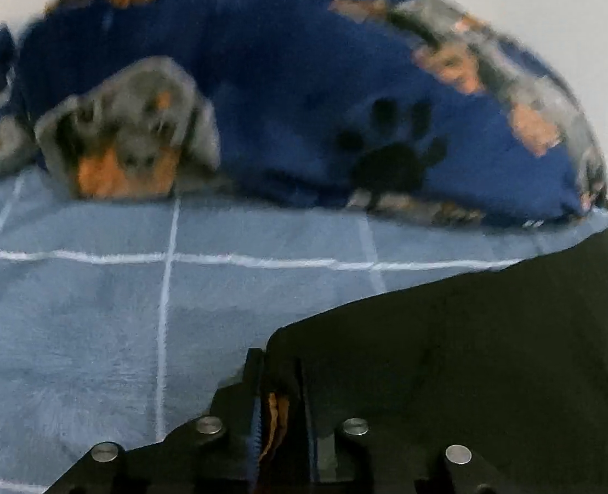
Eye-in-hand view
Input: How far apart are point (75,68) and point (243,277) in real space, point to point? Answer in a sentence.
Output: The distance from point (75,68) to point (243,277) is 19.7cm.
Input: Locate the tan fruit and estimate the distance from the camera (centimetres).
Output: I don't see any tan fruit in this image.
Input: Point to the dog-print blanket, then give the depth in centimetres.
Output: (279,81), 18.0cm
